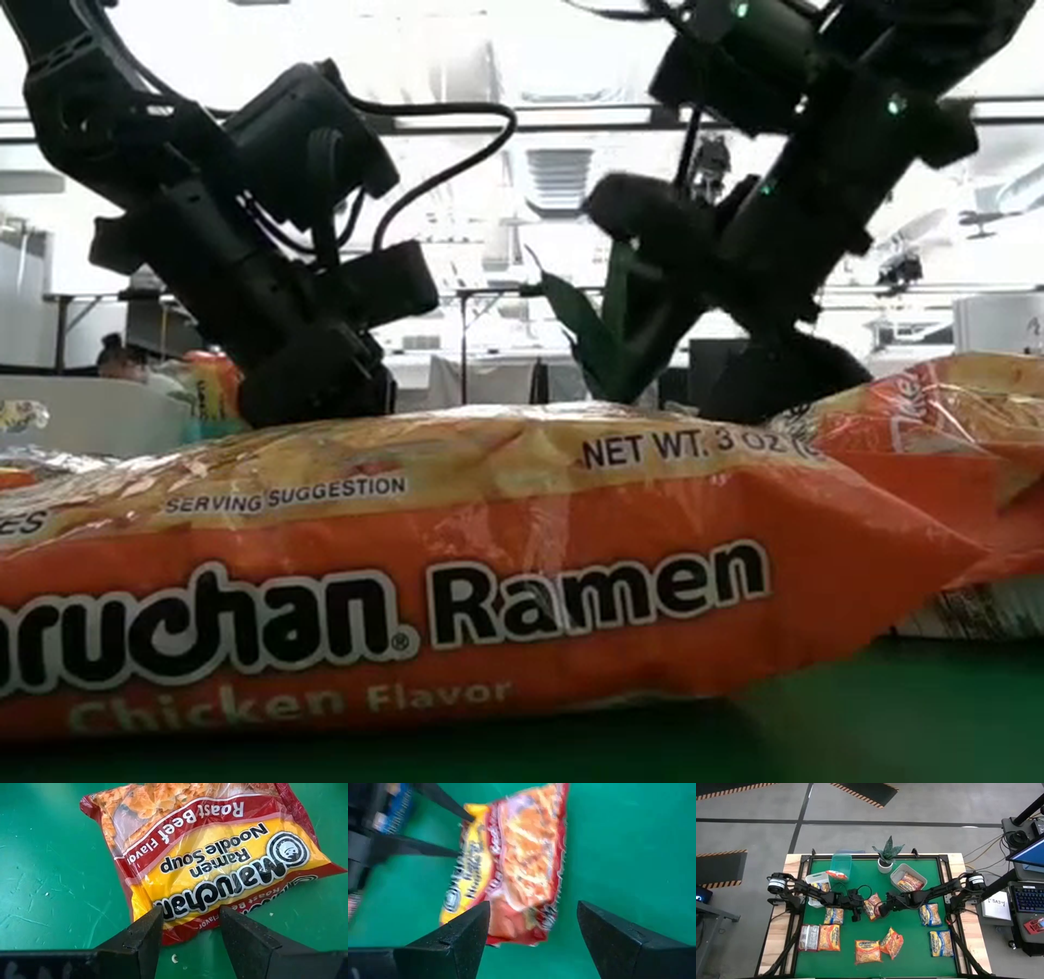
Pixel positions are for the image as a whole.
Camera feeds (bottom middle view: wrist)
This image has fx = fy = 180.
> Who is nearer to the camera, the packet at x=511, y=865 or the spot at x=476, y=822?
I'd say the packet at x=511, y=865.
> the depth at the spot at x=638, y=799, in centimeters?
Its depth is about 13.7 centimeters.
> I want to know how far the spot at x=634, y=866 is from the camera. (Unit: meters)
Somewhere near 0.131 meters.
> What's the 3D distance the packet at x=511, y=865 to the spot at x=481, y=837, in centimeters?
About 4.1 centimeters.
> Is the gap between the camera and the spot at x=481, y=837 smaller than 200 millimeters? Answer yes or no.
yes
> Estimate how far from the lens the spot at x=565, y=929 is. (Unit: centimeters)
That's 14.6 centimeters.
